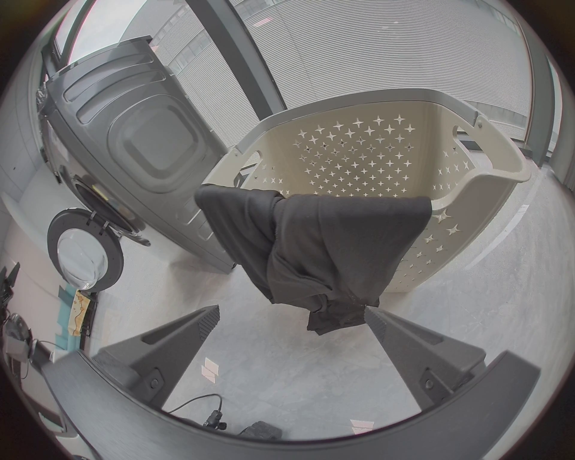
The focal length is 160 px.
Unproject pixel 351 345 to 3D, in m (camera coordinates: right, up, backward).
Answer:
(0.148, -0.269, -0.292)

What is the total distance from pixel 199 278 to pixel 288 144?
0.638 m

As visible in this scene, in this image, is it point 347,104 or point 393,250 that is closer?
point 393,250

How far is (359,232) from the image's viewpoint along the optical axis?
0.127 m

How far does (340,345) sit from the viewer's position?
0.302 meters

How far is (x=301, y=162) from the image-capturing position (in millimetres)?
378

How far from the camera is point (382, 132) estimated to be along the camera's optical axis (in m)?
0.249

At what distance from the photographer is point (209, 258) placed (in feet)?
1.514

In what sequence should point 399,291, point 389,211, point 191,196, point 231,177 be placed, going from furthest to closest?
1. point 191,196
2. point 399,291
3. point 231,177
4. point 389,211

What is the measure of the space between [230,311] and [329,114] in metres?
0.613

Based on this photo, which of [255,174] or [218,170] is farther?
[255,174]

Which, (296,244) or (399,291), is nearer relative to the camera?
(296,244)

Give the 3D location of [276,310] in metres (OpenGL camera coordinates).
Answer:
(-0.032, -0.233, -0.416)

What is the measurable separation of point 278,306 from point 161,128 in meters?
0.607

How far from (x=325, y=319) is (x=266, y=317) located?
0.178 metres

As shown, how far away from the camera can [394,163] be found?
0.944ft

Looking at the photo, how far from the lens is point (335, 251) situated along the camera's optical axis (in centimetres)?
15.1

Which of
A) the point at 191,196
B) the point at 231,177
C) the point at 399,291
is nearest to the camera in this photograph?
the point at 231,177

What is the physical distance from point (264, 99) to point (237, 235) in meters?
0.562

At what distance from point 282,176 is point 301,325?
1.274 feet

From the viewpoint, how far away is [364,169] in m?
0.337

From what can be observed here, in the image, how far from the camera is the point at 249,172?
30.9 centimetres

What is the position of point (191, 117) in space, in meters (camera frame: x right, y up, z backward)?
(-0.314, 0.366, -0.385)
